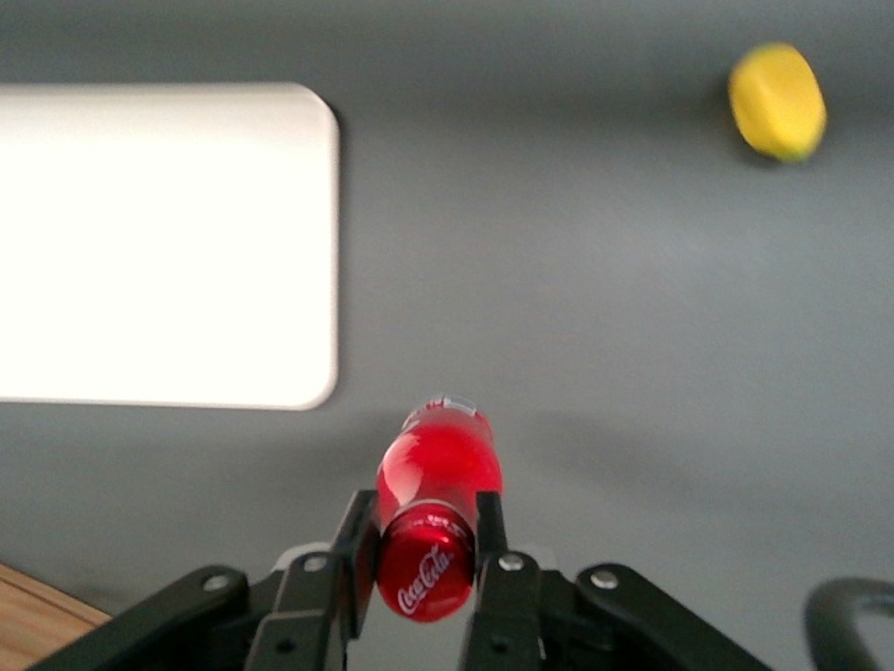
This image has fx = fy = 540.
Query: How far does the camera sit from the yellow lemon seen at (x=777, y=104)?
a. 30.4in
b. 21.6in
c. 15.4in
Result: c
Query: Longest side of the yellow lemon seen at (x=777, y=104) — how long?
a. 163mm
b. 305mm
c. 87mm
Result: c
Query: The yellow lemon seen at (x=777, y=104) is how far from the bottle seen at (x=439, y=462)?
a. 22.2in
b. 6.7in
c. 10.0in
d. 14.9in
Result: d
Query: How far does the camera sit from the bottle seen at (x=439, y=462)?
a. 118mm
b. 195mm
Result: b
